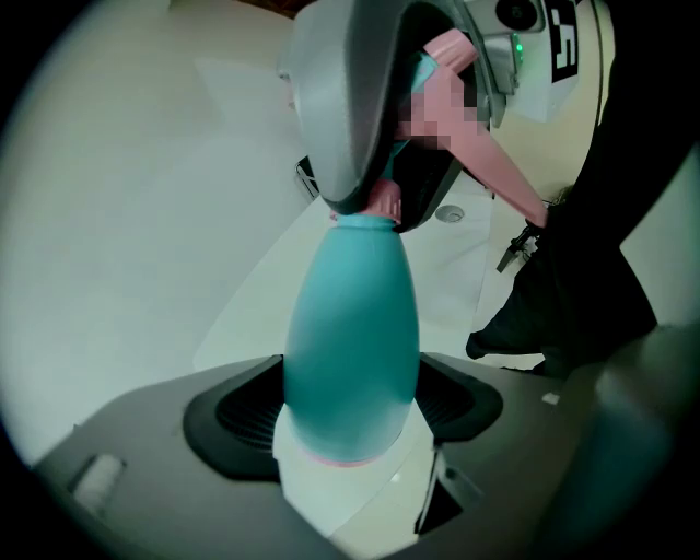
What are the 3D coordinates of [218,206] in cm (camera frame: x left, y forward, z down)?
(82.9, 82.4, -44.5)

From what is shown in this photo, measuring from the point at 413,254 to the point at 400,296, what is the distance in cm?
27.8

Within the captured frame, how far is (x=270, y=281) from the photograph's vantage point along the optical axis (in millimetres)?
435

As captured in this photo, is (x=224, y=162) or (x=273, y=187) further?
(x=273, y=187)

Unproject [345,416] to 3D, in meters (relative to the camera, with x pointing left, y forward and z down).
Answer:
(0.002, 0.056, 0.057)

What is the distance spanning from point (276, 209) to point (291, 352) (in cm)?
132.4

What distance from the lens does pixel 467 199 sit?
340 mm

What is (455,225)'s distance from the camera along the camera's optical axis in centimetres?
31.6

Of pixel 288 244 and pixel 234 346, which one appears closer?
pixel 234 346

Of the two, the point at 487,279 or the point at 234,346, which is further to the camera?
the point at 487,279

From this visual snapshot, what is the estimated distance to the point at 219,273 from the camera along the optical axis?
94.1cm

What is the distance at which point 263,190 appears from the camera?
40.22 inches

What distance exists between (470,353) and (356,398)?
2.924ft

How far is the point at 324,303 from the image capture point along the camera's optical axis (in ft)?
0.195

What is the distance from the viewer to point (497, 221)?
1126 millimetres

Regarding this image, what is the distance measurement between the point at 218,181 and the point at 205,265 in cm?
53.8

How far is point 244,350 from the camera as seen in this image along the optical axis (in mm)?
334

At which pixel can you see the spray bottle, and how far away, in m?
(350,329), 0.057 m
